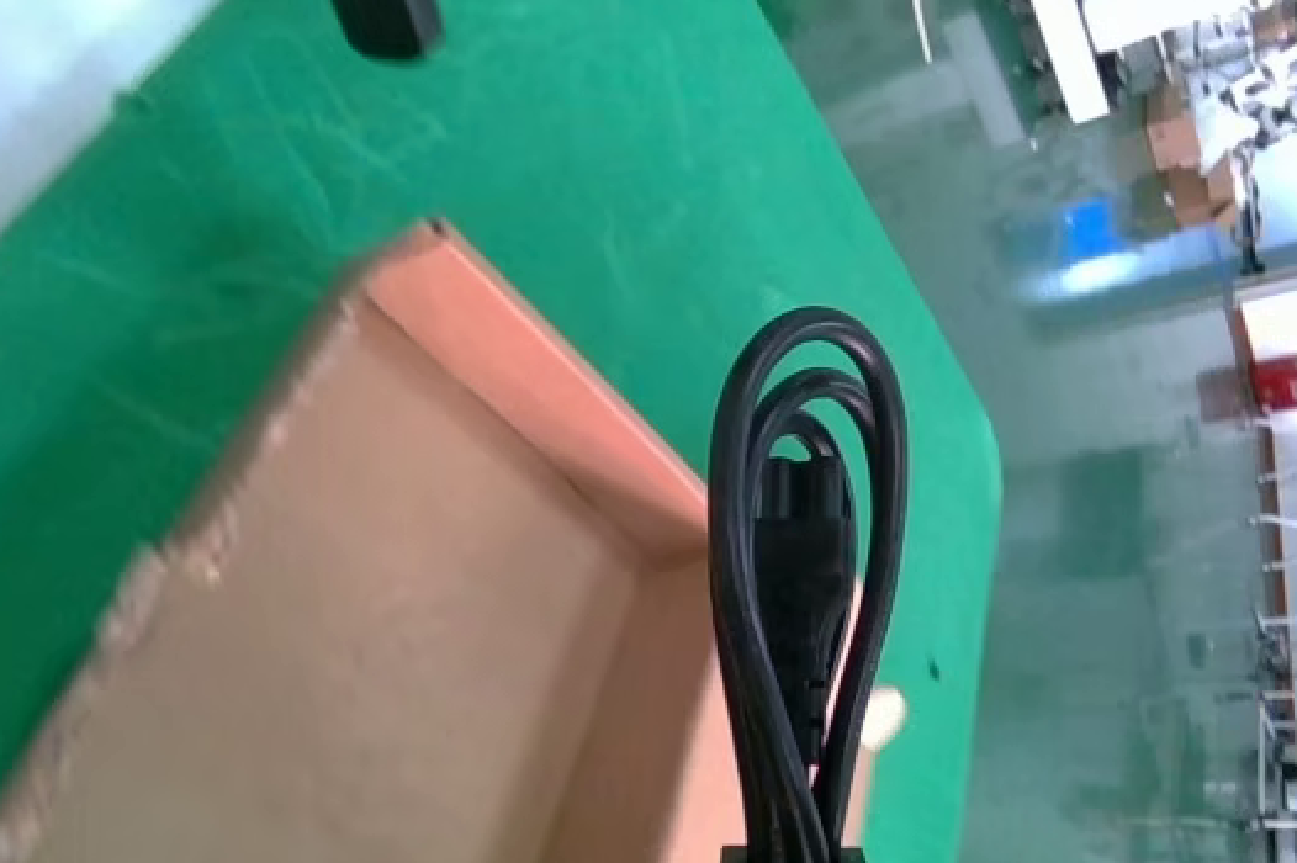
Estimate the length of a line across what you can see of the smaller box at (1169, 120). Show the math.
True span ≈ 44.4 cm
Endpoints: (1161, 88), (1181, 167)
Apparent span = √((1181 - 1161)² + (167 - 88)²) = 81 px
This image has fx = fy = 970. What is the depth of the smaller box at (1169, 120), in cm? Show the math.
Depth = focal length × true span / apparent span = 970 × 44.4 / 81 = 531.7 cm
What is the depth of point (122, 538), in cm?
25.8
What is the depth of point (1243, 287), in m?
6.249
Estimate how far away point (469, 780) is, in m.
0.338
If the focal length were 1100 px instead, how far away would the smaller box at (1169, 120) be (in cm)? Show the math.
Depth = focal length × true span / apparent span = 1100 × 44.4 / 81 = 603.0 cm
